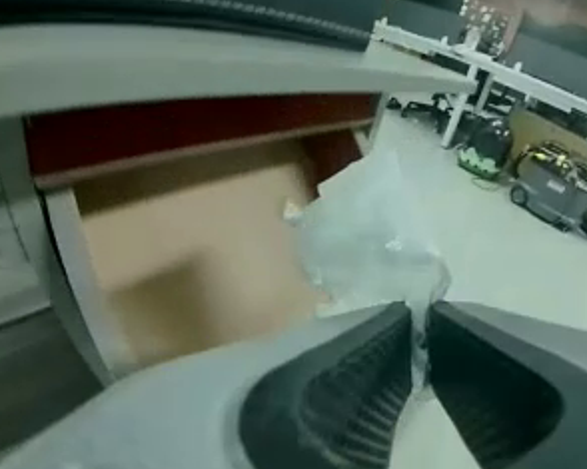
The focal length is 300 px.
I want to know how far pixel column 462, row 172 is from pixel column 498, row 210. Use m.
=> Around 0.44m, point to point.
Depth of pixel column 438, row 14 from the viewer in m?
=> About 1.64m.
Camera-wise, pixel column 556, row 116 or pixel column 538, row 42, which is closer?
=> The closer one is pixel column 538, row 42.
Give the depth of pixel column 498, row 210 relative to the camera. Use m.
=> Roughly 1.47m.
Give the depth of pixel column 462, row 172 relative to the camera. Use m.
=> Pixel column 462, row 172 sits about 1.79m away.
